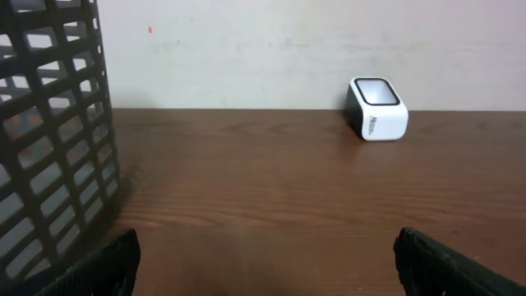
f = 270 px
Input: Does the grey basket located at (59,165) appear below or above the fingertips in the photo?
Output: Above
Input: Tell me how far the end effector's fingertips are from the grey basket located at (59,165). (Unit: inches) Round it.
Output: Roughly 8in
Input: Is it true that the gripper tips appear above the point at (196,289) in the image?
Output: Yes
